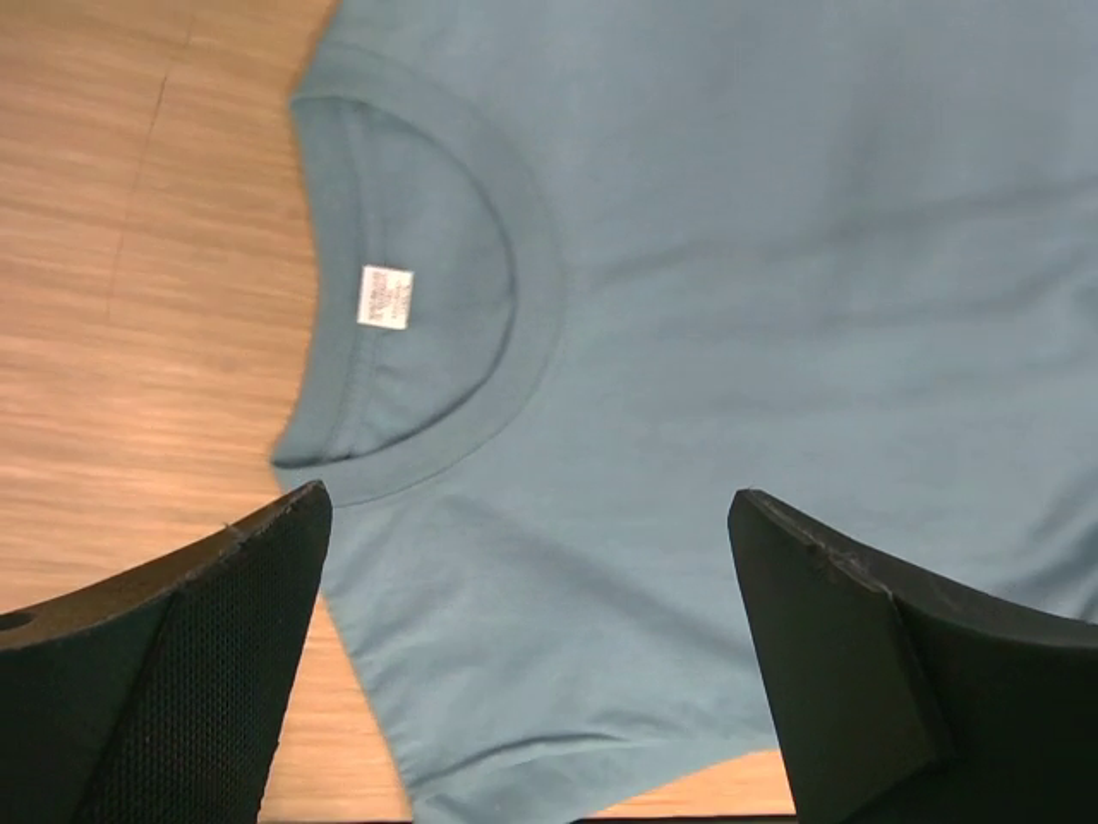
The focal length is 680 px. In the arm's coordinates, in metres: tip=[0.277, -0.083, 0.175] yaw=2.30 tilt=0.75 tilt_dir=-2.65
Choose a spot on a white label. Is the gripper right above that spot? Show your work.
White label: pixel (386, 287)
Where the gripper would land: (459, 398)
Gap right in the picture ≈ -0.031 m
Gap up in the picture ≈ 0.051 m
Picture right, in the arm's axes = (cos(yaw), sin(yaw)) = (cos(2.30), sin(2.30)) = (-0.666, 0.746)
Picture up, in the arm's axes = (-sin(yaw), cos(yaw)) = (-0.746, -0.666)
Move = gap right × picture right + gap up × picture up = -0.031 × (-0.666, 0.746) + 0.051 × (-0.746, -0.666) = (-0.017, -0.057) m
Target = tip + move = (0.277, -0.083) + (-0.017, -0.057) = (0.260, -0.140) m
Length of the move = √((-0.017)² + (-0.057)²) = 0.059 m
Lined up (within 0.02 m)? 0.059 ≥ 0.02, so no
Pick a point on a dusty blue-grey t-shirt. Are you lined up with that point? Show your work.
Dusty blue-grey t-shirt: pixel (726, 244)
Where the gripper would land: (459, 398)
Gap right in the picture ≈ 0.132 m
Gap up in the picture ≈ 0.074 m
Picture right, in the arm's axes = (cos(yaw), sin(yaw)) = (cos(2.30), sin(2.30)) = (-0.666, 0.746)
Picture up, in the arm's axes = (-sin(yaw), cos(yaw)) = (-0.746, -0.666)
Move = gap right × picture right + gap up × picture up = 0.132 × (-0.666, 0.746) + 0.074 × (-0.746, -0.666) = (-0.143, 0.049) m
Target = tip + move = (0.277, -0.083) + (-0.143, 0.049) = (0.134, -0.034) m
Length of the move = √((-0.143)² + 0.049²) = 0.151 m
Lined up (within 0.02 m)? 0.151 ≥ 0.02, so no
